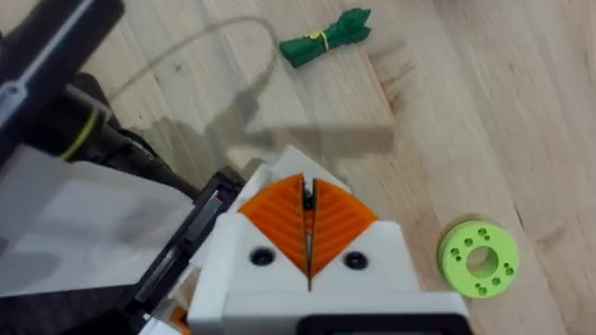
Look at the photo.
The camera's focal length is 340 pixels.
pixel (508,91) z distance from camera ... 39.7 centimetres
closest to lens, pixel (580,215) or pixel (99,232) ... Pixel (99,232)
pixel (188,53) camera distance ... 38.2 centimetres
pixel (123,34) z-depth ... 37.8 centimetres
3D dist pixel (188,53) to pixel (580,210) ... 49.8 centimetres
